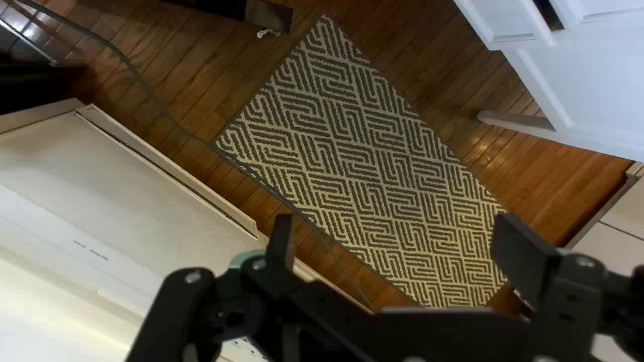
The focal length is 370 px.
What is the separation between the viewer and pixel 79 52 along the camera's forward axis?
3.741 ft

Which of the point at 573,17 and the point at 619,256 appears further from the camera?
the point at 619,256

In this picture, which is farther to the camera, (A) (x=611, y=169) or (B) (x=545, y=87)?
(A) (x=611, y=169)

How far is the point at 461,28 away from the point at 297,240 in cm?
104.0

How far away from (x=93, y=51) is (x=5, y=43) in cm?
22.6

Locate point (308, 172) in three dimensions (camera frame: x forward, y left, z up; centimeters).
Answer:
(141.6, 6.2, 4.2)

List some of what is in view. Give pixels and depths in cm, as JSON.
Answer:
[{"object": "patterned rug", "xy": [363, 175], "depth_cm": 147.9}]

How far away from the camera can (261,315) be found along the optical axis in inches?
4.58

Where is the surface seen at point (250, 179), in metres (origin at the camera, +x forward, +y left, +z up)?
(1.371, 0.275, 0.016)

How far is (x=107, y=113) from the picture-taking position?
47.53 inches

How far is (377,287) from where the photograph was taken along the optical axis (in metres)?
1.654

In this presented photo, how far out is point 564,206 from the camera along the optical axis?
1805 millimetres

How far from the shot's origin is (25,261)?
0.408 metres

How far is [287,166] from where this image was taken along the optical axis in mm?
1390

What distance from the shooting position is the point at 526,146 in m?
1.644

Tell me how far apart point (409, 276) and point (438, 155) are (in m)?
0.568

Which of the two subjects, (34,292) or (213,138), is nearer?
(34,292)

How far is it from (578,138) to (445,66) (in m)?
0.549
